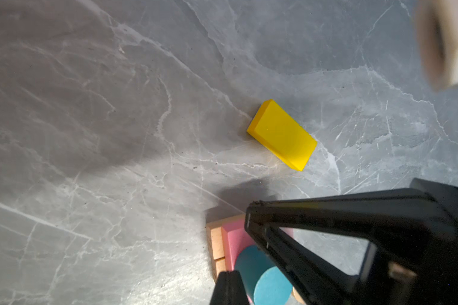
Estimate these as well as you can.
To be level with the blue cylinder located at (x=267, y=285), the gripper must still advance 21 mm.
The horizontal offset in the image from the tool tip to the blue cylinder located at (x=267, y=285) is 25 mm right.
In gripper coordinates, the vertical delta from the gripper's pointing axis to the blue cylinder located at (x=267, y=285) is 31 mm down.
